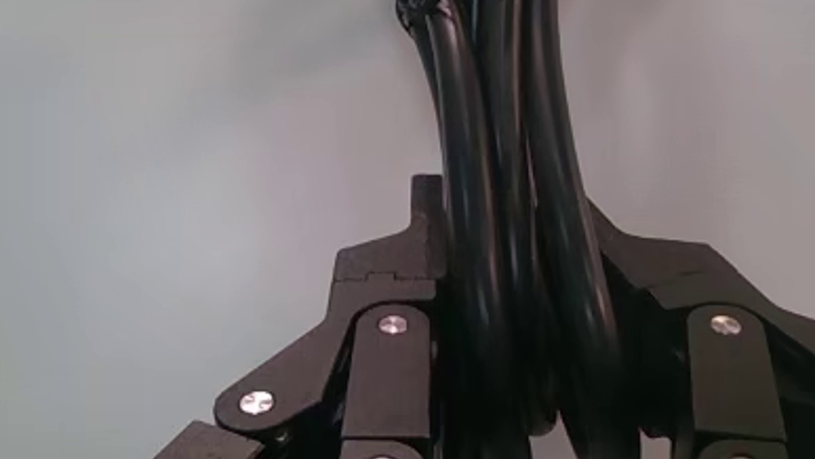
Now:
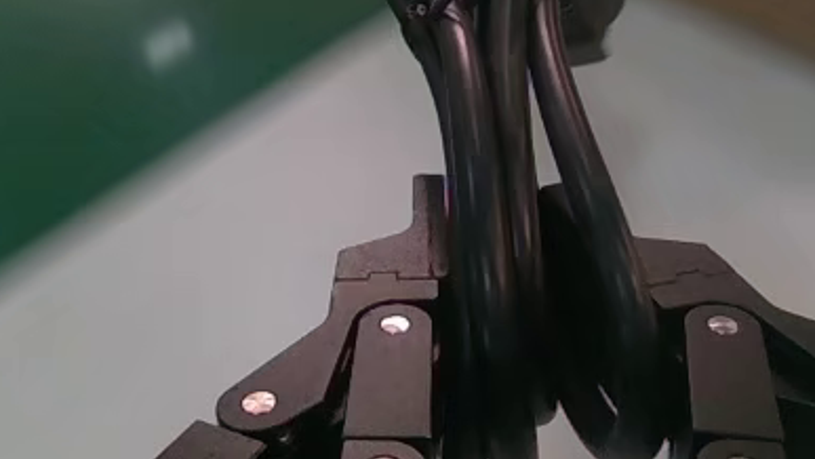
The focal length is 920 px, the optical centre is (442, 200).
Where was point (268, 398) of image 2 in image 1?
on the gripper
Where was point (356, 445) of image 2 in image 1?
on the gripper
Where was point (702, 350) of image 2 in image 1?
on the gripper
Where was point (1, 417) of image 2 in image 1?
out of view
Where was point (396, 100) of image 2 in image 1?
out of view
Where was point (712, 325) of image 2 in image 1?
on the gripper
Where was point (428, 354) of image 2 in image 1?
on the gripper
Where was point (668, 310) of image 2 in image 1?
on the gripper
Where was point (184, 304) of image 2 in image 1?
out of view
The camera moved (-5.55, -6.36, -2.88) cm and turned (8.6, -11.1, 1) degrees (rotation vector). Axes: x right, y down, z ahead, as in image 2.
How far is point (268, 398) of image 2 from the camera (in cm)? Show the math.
Match in image 1: it moves with the camera, so can't triangulate
Estimated depth ~ 10.9 cm
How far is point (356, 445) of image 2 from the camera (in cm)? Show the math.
Match in image 1: it moves with the camera, so can't triangulate
Estimated depth ~ 9.9 cm
